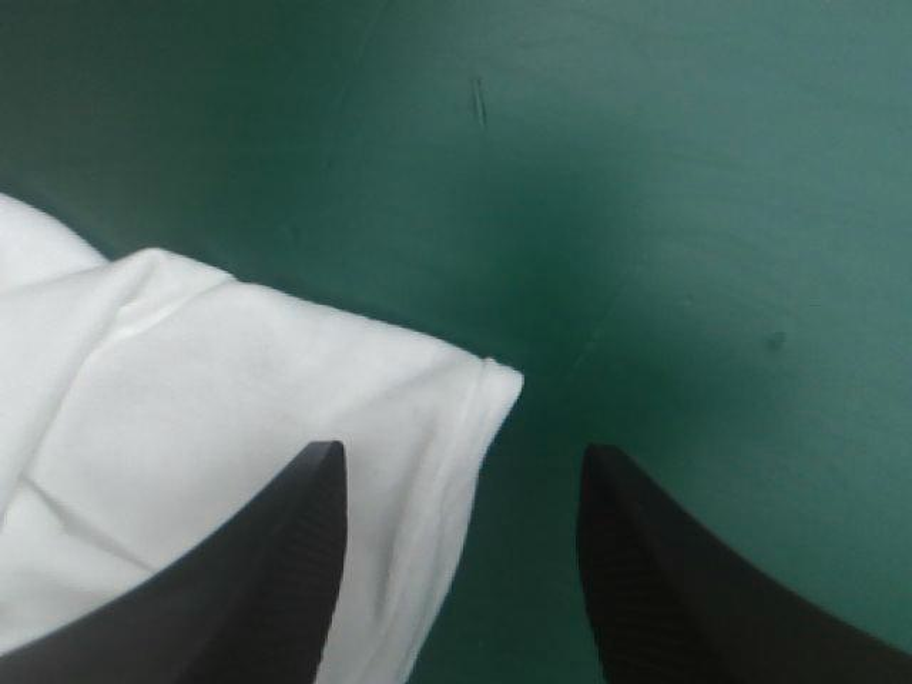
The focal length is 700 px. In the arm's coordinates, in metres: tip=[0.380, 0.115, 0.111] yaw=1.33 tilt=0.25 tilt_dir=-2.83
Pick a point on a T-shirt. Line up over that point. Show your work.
T-shirt: at (215, 371)
Spot straight below the gripper: (472, 460)
Error right in the picture ≈ -0.053 m
Error up in the picture ≈ 0.015 m
Picture right, in the arm's axes = (cos(yaw), sin(yaw)) = (cos(1.33), sin(1.33)) = (0.238, 0.971)
Picture up, in the arm's axes = (-sin(yaw), cos(yaw)) = (-0.971, 0.238)
Move = error right × picture right + error up × picture up = -0.053 × (0.238, 0.971) + 0.015 × (-0.971, 0.238) = (-0.027, -0.048) m
Target = tip + move = (0.380, 0.115) + (-0.027, -0.048) = (0.353, 0.067) m
Length of the move = √((-0.027)² + (-0.048)²) = 0.055 m
Lined up already (within 0.02 m)? 0.055 ≥ 0.02, so no
